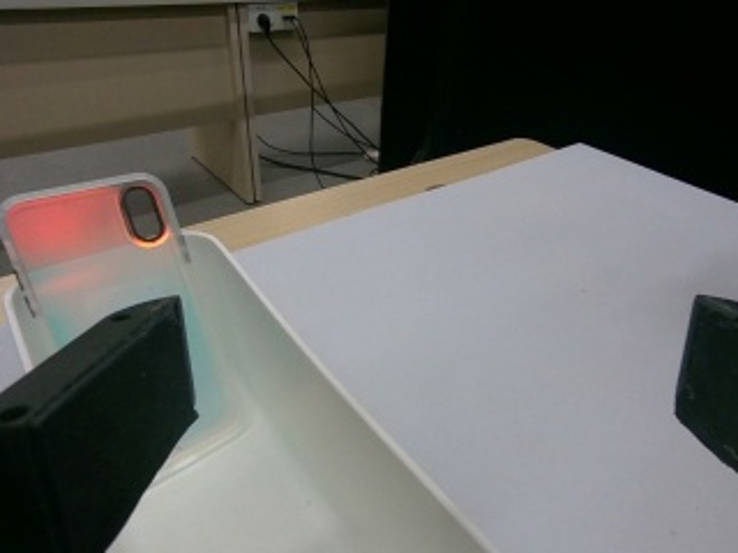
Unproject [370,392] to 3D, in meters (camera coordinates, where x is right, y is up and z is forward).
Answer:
(0.001, -0.073, 0.312)

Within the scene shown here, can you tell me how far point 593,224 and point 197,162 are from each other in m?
1.892

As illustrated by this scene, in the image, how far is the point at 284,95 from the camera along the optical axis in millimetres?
1688

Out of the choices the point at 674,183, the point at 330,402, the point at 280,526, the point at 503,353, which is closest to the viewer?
the point at 330,402

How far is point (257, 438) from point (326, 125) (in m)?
2.019

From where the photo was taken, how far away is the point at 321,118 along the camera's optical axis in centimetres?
209.2

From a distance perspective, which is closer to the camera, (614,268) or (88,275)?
(88,275)

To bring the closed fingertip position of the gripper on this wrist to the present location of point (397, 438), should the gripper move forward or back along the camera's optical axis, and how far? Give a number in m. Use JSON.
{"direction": "forward", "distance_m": 0.173}

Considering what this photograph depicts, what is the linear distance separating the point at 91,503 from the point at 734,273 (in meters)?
0.546

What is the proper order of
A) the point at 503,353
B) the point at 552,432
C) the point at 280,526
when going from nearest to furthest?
1. the point at 280,526
2. the point at 552,432
3. the point at 503,353

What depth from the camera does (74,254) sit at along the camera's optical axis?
0.810ft

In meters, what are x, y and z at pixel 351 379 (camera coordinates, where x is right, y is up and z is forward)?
(-0.011, -0.066, 0.321)

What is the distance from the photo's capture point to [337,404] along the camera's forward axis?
19.3cm

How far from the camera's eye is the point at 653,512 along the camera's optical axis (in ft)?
0.835

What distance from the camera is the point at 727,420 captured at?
78mm

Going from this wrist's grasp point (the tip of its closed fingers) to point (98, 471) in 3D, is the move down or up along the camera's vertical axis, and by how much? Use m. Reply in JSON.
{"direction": "down", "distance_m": 0.019}

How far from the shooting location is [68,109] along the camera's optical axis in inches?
51.28

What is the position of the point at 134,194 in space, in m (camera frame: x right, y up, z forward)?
(-0.120, 0.042, 0.261)

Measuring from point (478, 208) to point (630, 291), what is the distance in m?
0.175

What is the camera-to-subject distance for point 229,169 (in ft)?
6.079

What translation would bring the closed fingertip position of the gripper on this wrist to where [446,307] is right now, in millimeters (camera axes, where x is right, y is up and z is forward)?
(45, -18, 274)

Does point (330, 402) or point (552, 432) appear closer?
point (330, 402)

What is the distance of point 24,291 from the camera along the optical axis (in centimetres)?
23.1

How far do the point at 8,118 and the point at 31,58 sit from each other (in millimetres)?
154

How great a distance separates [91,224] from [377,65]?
1.801m

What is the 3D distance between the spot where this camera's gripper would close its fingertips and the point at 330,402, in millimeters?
101

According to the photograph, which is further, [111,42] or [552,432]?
[111,42]
